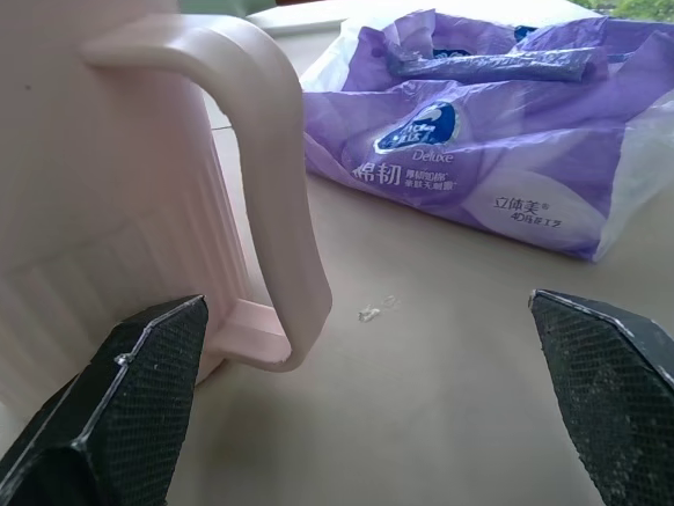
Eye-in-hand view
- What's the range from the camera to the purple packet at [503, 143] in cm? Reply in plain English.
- The purple packet at [503, 143] lies at roughly 15.1 cm from the camera.
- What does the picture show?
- Two black gripper fingers over a pale surface, with a pink handled container on the left and a purple plastic package behind.
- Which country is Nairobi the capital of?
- Kenya
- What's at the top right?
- A purple plastic package
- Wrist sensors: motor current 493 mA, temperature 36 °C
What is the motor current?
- 493 mA
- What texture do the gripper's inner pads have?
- A fine grid-like texture
